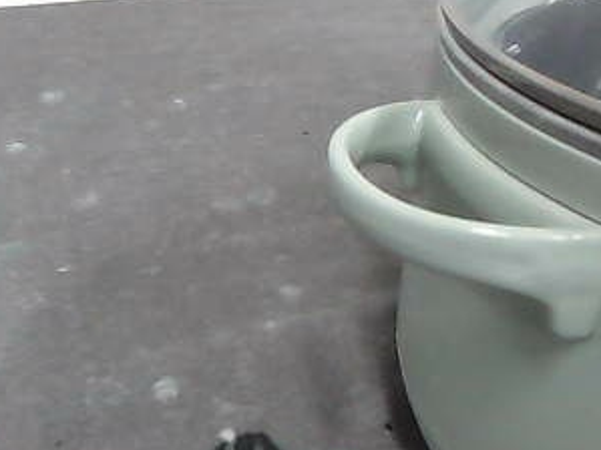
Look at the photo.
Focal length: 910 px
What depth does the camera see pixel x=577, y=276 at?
18.0 cm
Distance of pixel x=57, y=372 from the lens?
33.1 cm
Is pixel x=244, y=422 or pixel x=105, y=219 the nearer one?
Pixel x=244, y=422
